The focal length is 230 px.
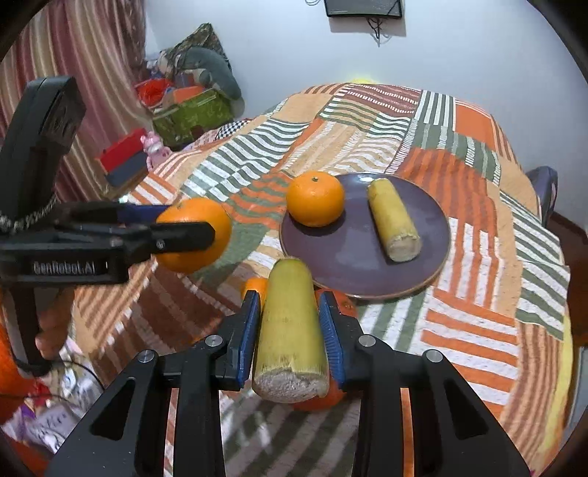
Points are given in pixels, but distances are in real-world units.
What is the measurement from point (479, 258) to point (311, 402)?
21.8 centimetres

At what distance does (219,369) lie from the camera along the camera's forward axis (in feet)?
0.22

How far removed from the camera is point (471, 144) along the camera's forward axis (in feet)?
1.02

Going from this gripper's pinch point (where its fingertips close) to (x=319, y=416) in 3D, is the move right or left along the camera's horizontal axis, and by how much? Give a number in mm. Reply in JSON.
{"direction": "right", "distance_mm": 22}

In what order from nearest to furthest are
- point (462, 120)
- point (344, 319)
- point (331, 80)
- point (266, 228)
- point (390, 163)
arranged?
point (344, 319), point (266, 228), point (390, 163), point (462, 120), point (331, 80)

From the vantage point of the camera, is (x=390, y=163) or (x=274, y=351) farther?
(x=390, y=163)

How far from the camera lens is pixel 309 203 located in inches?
9.16

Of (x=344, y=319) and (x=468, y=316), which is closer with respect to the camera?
(x=344, y=319)

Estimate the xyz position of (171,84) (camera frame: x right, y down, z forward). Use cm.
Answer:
(-82.5, -113.3, 116.0)

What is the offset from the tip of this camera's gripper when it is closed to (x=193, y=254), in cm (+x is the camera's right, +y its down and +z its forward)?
(-6.2, -2.9, 0.9)

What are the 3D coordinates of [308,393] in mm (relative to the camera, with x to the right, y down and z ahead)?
(9, 61, 78)

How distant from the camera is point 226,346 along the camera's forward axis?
0.08 meters

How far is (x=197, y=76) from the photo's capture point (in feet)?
3.73

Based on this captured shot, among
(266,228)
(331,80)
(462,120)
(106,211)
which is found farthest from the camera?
(331,80)

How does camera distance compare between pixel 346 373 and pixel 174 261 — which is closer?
pixel 346 373

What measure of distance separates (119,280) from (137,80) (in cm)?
212.5

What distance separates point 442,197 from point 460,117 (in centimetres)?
35.5

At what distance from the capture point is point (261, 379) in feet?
0.24

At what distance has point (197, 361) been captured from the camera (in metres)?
0.07

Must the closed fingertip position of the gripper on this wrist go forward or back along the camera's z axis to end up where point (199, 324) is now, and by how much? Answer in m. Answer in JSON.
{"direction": "forward", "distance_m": 0.064}

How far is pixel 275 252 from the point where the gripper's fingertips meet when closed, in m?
0.12

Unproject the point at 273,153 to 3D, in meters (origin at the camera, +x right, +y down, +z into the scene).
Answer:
(-0.026, -0.176, 0.418)

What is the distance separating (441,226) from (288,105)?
476 millimetres

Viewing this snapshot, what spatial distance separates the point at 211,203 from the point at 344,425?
0.607 ft

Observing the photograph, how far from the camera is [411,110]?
42.0 cm

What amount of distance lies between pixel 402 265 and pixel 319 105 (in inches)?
17.05

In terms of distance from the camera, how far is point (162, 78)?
3.787ft
